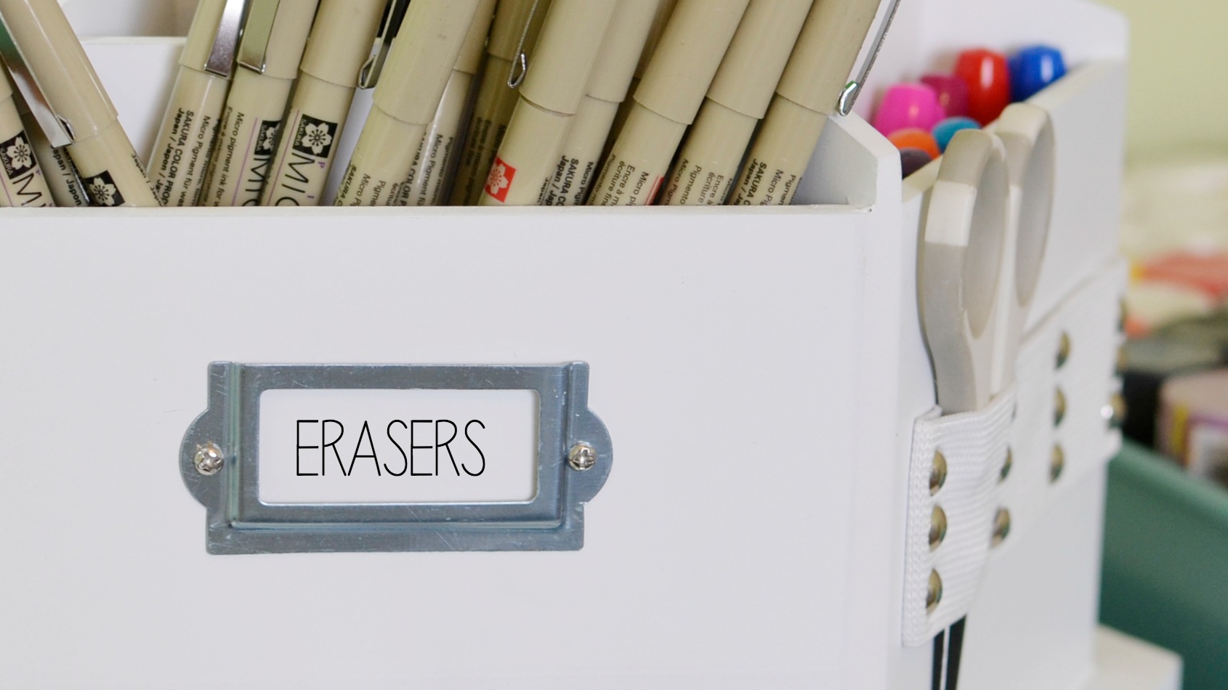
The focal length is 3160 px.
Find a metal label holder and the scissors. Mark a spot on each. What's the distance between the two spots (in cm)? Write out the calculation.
Metal label holder: at (392, 524), depth ≈ 52.5 cm
Scissors: at (978, 311), depth ≈ 55.5 cm
Gap across the image ≈ 10.7 cm
Depth gap = 55.5 - 52.5 = 3.0 cm
Total distance = √(gap across the image² + depth gap²) = √(10.7² + 3.0²) = 11.1 cm
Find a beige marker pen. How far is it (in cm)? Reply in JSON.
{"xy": [516, 7], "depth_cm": 54.7}
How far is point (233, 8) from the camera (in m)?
0.538
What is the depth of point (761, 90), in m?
0.534
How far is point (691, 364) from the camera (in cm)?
52.6
